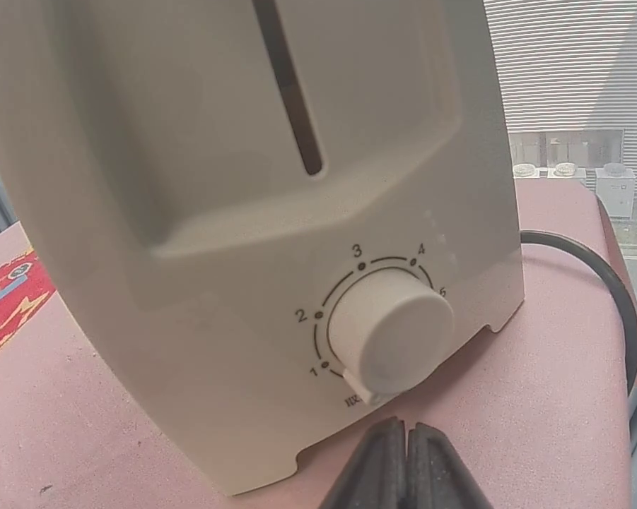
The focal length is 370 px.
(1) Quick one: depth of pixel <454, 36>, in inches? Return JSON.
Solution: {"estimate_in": 3.0}
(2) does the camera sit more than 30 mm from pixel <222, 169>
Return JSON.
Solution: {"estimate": true}
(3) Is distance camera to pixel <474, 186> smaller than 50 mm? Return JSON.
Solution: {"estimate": false}
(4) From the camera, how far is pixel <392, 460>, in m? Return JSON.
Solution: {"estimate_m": 0.076}
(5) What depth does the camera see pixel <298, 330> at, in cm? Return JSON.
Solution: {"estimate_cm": 8.5}
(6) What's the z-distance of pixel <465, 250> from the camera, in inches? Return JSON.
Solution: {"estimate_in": 3.9}
